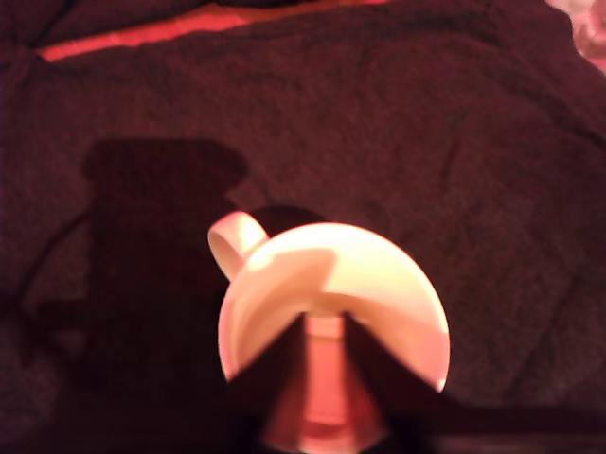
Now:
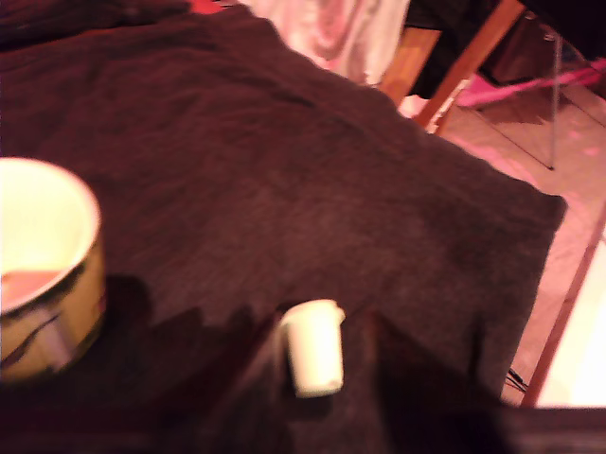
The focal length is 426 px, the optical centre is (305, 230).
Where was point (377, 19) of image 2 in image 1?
out of view
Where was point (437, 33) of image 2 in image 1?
out of view
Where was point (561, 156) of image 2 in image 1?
out of view
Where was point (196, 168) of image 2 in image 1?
[468, 210]
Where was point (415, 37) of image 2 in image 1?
out of view
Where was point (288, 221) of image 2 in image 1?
[568, 311]
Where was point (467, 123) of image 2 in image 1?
out of view
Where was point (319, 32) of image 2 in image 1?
[593, 24]
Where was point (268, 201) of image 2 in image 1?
[546, 277]
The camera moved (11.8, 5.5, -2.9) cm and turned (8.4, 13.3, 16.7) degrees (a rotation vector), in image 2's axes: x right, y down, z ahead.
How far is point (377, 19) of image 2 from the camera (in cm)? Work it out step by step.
Match in image 1: out of view, so can't triangulate
Depth by eye ≈ 51.7 cm
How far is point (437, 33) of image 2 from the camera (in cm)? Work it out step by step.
Match in image 1: out of view, so can't triangulate
Depth by eye ≈ 51.8 cm
